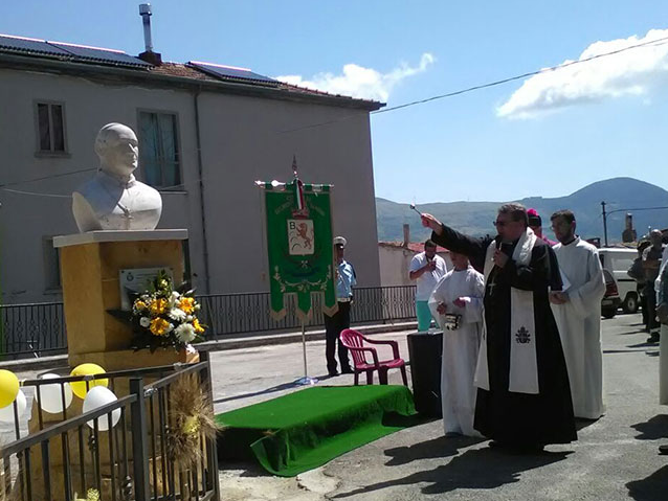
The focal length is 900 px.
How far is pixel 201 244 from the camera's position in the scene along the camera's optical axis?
83.4ft

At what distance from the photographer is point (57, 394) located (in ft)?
16.7

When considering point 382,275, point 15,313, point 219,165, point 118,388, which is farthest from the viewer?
point 382,275

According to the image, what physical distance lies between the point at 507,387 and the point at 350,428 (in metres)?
1.83

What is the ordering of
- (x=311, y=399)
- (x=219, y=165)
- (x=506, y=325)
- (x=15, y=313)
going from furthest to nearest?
(x=219, y=165), (x=15, y=313), (x=311, y=399), (x=506, y=325)

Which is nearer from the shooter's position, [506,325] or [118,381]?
[118,381]

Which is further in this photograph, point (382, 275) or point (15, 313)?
point (382, 275)

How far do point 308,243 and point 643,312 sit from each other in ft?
28.4

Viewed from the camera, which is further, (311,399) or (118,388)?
(311,399)

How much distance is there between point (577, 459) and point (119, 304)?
3.46 meters

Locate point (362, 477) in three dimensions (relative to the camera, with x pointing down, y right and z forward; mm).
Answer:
(1679, 214, 6610)

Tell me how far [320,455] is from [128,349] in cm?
213

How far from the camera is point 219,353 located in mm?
20769

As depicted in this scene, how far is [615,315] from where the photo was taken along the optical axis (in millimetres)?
26328

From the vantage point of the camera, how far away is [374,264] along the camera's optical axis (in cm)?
2935

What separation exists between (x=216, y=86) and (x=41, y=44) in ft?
15.5

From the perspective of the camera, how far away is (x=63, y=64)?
22.6 meters

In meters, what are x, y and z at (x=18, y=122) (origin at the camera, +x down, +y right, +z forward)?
(-3.10, -7.66, 22.34)

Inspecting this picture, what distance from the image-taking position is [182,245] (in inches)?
263

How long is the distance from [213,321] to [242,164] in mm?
5144

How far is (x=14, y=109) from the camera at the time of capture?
73.0 ft

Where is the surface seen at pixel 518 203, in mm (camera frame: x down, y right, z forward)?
(-396, 1552, 7459)

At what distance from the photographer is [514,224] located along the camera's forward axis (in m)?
7.02
